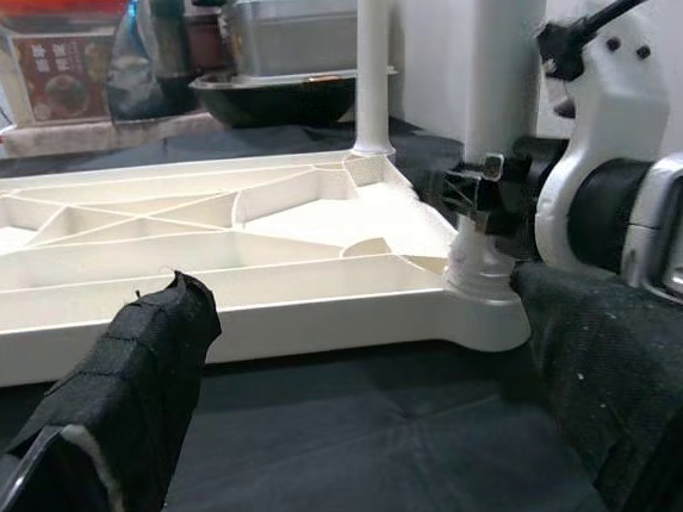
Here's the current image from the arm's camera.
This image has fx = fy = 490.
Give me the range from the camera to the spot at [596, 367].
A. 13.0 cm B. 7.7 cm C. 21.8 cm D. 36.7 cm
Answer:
B
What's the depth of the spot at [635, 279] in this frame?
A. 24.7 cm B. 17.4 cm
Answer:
B
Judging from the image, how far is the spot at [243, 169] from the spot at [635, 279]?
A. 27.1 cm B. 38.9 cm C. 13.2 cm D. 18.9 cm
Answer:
B
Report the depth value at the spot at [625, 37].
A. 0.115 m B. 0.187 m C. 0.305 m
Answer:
B
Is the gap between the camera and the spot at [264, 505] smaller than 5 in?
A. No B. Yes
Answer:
A
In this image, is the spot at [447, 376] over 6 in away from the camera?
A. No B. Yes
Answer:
B
